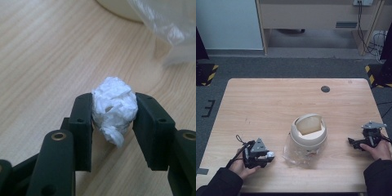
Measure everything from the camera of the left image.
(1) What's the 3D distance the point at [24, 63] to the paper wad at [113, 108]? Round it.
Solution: approx. 9 centimetres
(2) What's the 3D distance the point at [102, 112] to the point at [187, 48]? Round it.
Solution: approx. 7 centimetres
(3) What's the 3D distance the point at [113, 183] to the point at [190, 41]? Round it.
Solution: approx. 10 centimetres
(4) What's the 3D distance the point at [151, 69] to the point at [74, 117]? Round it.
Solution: approx. 9 centimetres
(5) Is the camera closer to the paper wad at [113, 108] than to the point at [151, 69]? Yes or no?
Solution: yes
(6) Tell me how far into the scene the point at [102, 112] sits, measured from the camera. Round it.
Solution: approx. 9 centimetres
